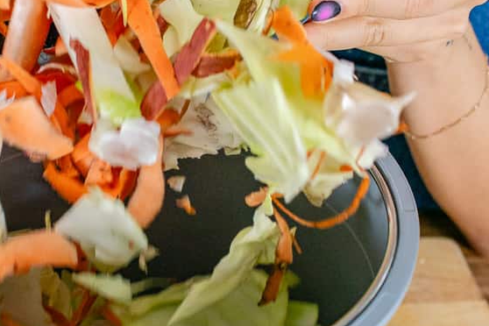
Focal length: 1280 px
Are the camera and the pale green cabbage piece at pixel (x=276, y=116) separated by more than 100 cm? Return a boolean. False
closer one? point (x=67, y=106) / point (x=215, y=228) Point (x=67, y=106).
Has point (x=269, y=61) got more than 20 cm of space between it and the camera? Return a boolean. True
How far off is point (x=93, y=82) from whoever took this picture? Approx. 55.1 cm.
